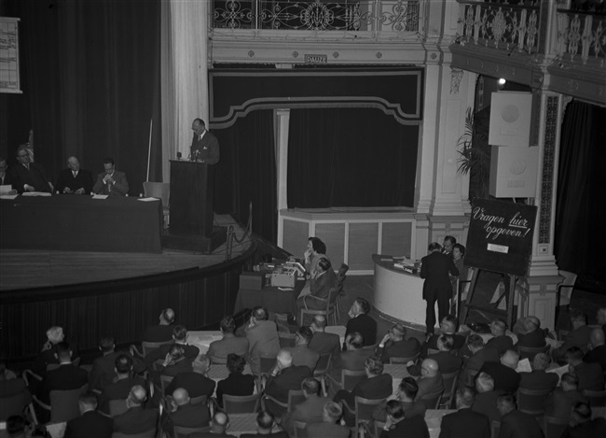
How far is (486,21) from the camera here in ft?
44.5

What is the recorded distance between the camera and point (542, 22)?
38.3 feet

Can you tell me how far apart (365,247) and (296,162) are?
195 centimetres

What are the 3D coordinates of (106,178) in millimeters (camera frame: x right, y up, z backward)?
(-2641, 539, -12547)

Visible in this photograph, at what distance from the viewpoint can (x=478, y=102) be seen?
17.5 meters

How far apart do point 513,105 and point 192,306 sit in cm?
491

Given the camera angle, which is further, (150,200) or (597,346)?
(150,200)

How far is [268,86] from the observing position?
48.2ft

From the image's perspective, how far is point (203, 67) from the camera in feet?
47.1

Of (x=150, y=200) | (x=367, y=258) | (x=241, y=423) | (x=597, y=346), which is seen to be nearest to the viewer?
(x=241, y=423)

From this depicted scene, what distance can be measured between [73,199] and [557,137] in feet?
20.9

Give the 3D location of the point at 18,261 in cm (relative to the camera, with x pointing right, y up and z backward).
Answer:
(-358, -53, -1173)

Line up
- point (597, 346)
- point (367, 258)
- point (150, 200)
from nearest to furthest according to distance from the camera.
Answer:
point (597, 346), point (150, 200), point (367, 258)

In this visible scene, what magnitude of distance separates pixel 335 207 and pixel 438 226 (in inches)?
82.6

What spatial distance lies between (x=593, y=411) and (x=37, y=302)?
20.3 ft

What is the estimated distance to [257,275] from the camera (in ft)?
41.4

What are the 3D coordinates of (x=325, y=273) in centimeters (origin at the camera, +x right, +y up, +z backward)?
(29, -69, -1196)

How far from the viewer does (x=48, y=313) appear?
10.9 meters

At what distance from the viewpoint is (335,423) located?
291 inches

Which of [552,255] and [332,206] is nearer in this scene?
[552,255]

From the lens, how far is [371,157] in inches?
659

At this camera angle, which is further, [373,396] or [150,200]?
[150,200]

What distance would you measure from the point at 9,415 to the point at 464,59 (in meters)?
9.05
